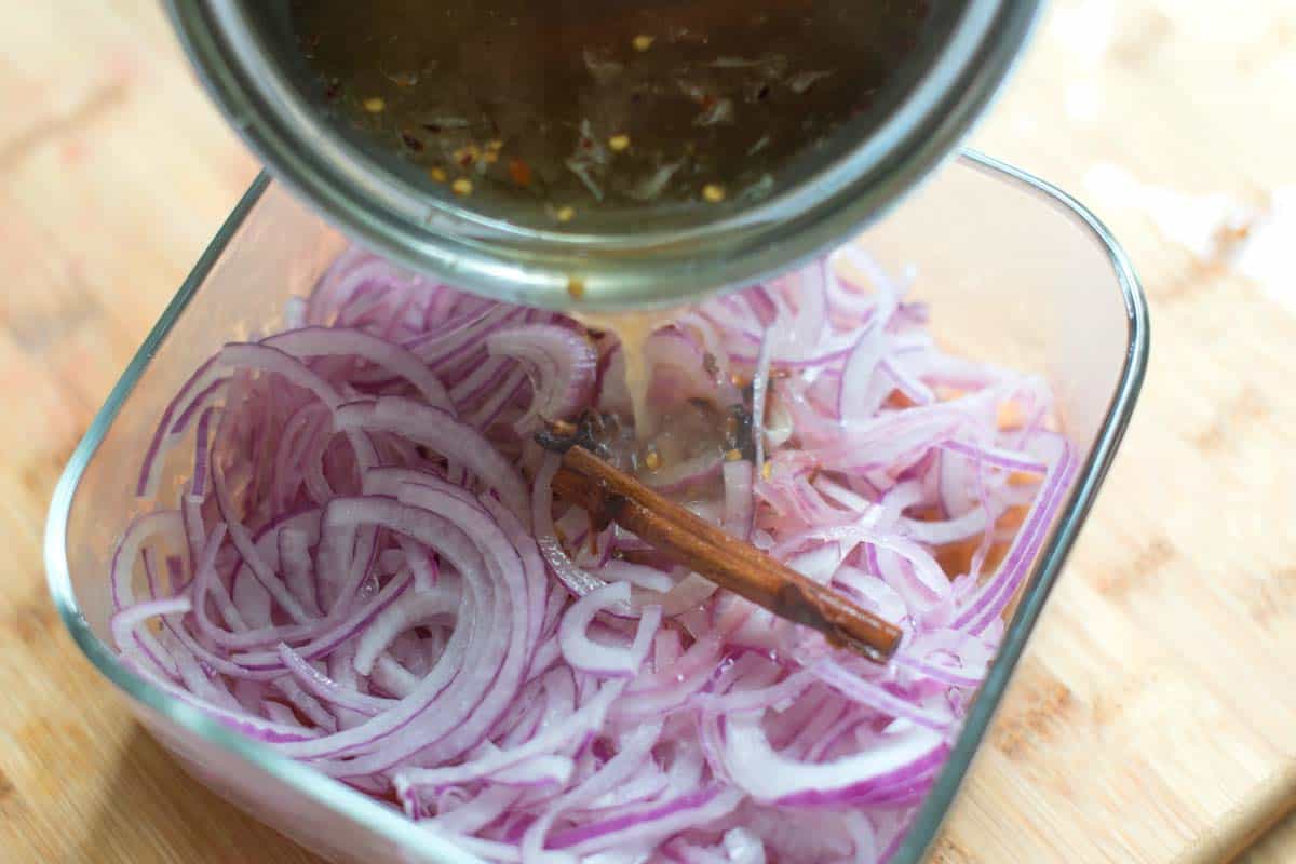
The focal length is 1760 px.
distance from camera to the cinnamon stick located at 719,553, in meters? 0.316 meters
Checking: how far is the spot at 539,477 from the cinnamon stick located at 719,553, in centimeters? 4.0 centimeters
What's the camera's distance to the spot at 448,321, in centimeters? 35.5 centimeters
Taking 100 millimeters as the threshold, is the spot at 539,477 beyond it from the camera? yes
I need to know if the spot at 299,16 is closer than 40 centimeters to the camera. yes
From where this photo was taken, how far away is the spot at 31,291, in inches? 14.6 inches
